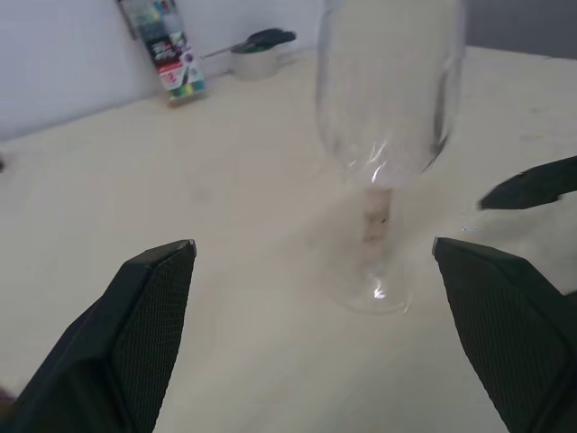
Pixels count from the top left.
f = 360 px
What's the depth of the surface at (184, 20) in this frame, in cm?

61.0 centimeters.

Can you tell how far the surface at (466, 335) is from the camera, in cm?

About 8.7 centimeters.

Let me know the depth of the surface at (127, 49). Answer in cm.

It's roughly 57.3 centimeters from the lens.

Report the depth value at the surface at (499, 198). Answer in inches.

I'd say 9.4 inches.

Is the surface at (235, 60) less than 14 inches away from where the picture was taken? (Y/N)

N

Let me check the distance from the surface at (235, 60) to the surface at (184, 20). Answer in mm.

Best guess: 106 millimeters.

